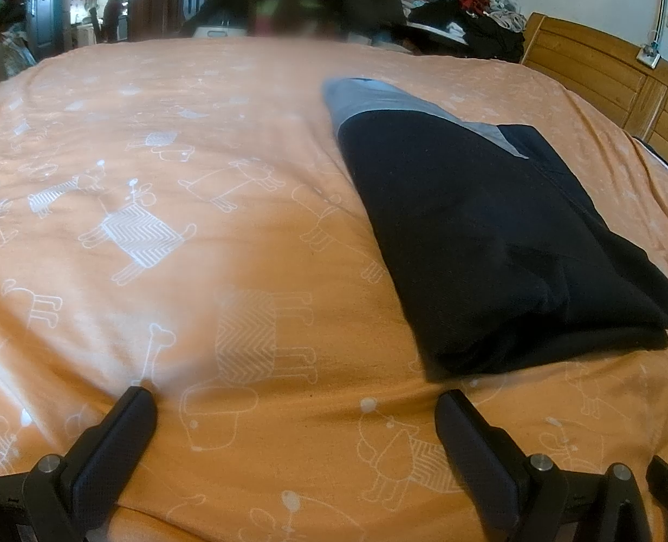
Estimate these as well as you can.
Operator: depth of the spot at (62, 138)
(Unit: cm) Leave out the unit.
Robot: 19.0
Operator: What distance separates the dark garment near (488, 240) from the bed near (136, 165), in cm? Leave out the unit.
Robot: 19.3
Operator: How much distance separates the camera from the bed near (136, 165), in cm? Leave out the unit.
Robot: 16.8
Operator: In this picture, how far from the camera is the dark garment near (488, 240), in cm? Leave out the unit.
Robot: 13.0
Operator: Say whether the spot at (240, 78) is located less than 90 centimetres from the camera that shot this. Return a boolean.
Robot: true
